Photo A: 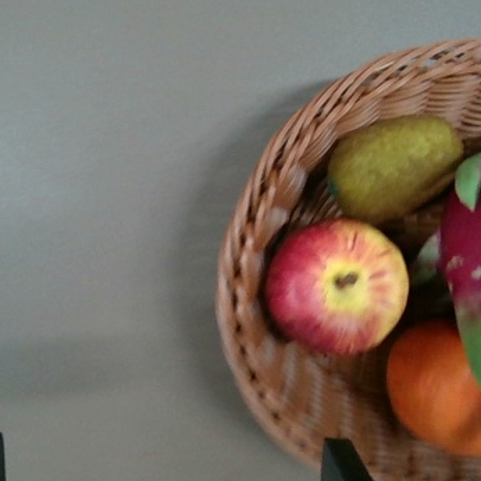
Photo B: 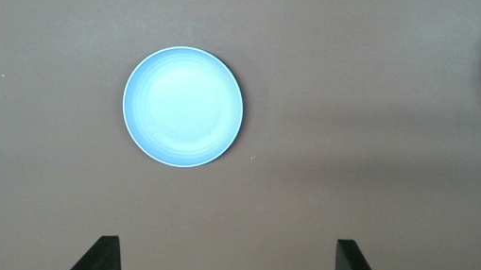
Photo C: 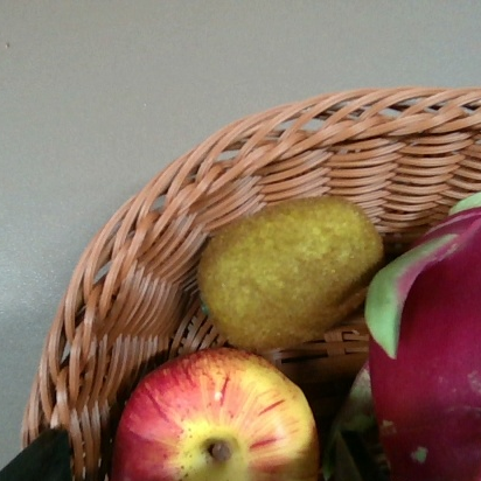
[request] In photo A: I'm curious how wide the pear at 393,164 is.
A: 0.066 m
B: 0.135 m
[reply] A
